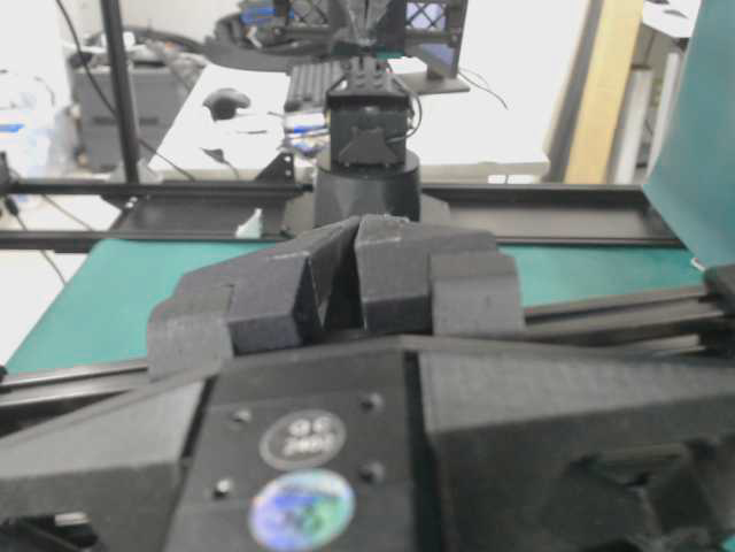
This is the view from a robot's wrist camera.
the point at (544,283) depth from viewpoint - 29.4 inches
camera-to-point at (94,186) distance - 33.5 inches
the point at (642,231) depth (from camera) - 34.1 inches
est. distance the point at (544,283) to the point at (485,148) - 15.6 inches
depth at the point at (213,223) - 31.8 inches
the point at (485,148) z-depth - 43.0 inches
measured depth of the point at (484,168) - 41.4 inches
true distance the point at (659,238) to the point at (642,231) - 1.0 inches
